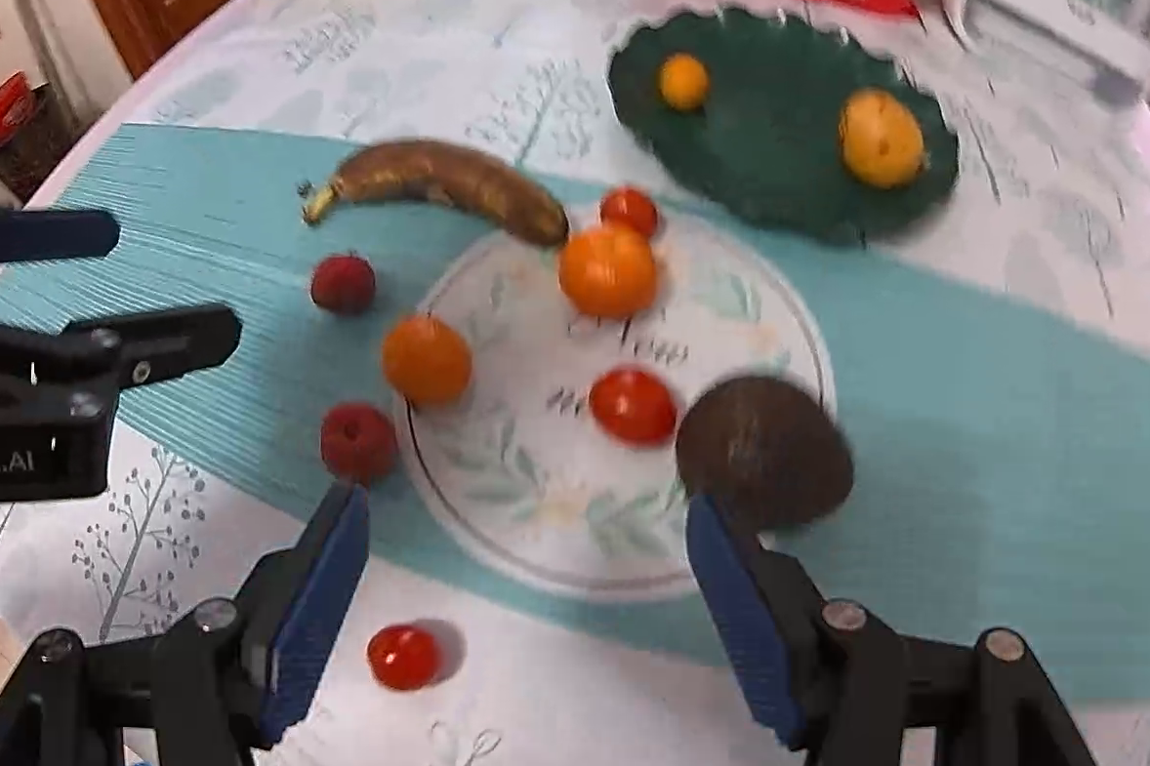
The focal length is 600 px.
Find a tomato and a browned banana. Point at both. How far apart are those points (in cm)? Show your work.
Tomato: at (630, 407), depth ≈ 23.2 cm
Browned banana: at (446, 185), depth ≈ 30.7 cm
Gap across the image ≈ 13.7 cm
Depth gap = 30.7 − 23.2 = 7.5 cm
Total distance = √(gap across the image² + depth gap²) = √(13.7² + 7.5²) = 15.6 cm
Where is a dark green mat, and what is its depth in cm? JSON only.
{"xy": [779, 166], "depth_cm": 32.6}
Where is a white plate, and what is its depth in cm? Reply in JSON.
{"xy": [554, 507], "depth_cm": 23.7}
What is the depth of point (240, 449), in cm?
26.1
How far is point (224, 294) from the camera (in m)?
0.315
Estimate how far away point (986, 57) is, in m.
0.411
